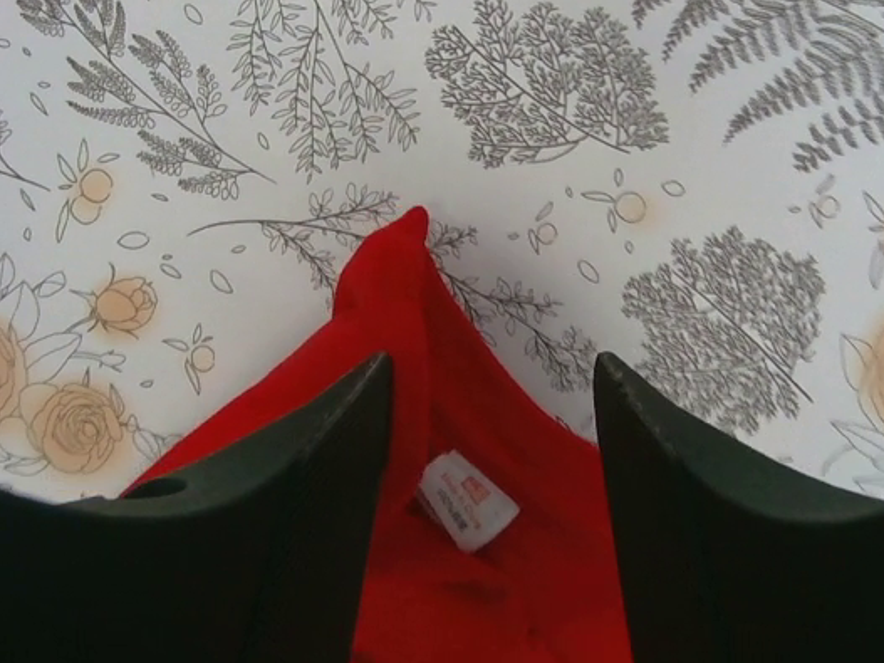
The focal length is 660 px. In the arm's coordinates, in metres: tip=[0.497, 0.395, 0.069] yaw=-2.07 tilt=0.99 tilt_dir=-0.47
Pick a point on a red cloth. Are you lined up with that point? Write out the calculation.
Red cloth: pixel (527, 606)
Spot straight below the gripper: (499, 366)
Error right in the picture ≈ 0.008 m
Error up in the picture ≈ -0.065 m
Picture right, in the arm's axes = (cos(yaw), sin(yaw)) = (cos(-2.07), sin(-2.07)) = (-0.479, -0.878)
Picture up, in the arm's axes = (-sin(yaw), cos(yaw)) = (0.878, -0.479)
Move = error right · picture right + error up · picture up = 0.008 · (-0.479, -0.878) + (-0.065) · (0.878, -0.479) = (-0.061, 0.024) m
Goal = tip + move = (0.497, 0.395) + (-0.061, 0.024) = (0.436, 0.419) m
Length of the move = √((-0.061)² + 0.024²) = 0.066 m
Lined up (within 0.02 m)? 0.066 ≥ 0.02, so no
